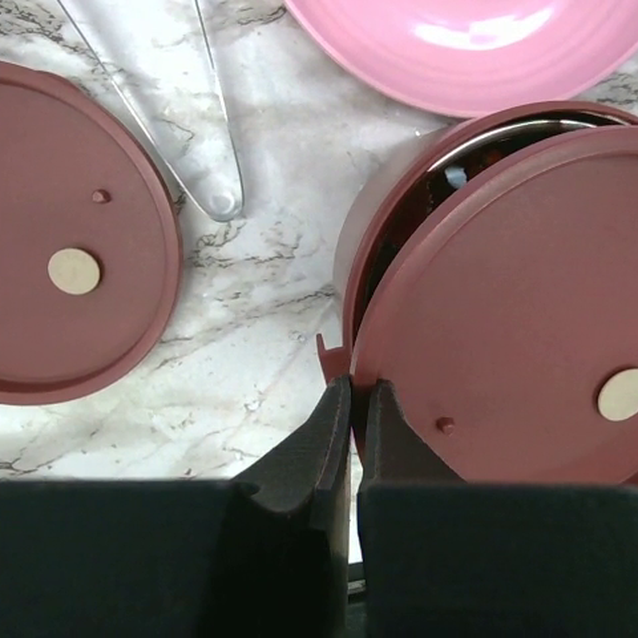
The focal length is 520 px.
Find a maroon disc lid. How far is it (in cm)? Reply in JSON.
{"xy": [69, 238], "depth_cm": 22.8}
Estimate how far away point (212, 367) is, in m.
0.265
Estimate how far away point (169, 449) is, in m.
0.275
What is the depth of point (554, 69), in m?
0.234
